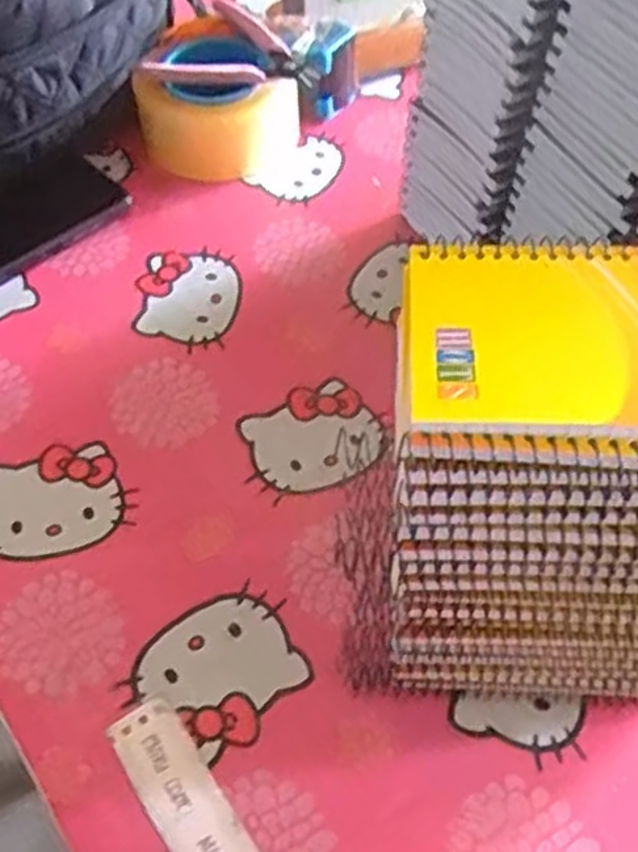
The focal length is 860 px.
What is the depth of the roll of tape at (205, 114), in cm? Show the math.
Edges: (132, 96), (299, 96)
Real span ≈ 12.8 cm
Apparent span = 299 - 132 = 167 px
Distance = focal length × real span / apparent span = 860 × 12.8 / 167 = 65.9 cm
